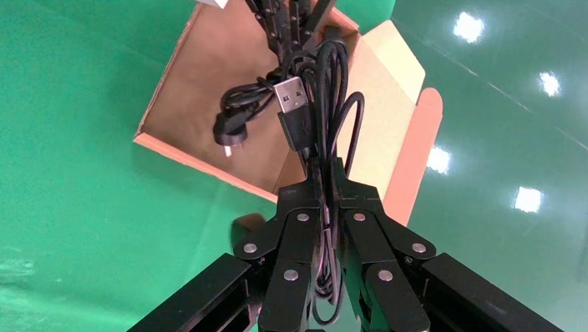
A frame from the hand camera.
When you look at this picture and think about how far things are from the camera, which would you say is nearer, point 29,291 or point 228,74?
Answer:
point 29,291
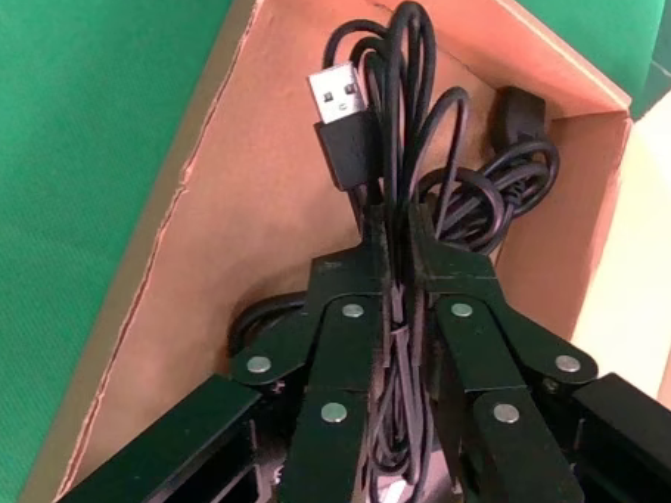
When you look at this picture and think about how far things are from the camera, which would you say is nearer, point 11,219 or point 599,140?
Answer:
point 11,219
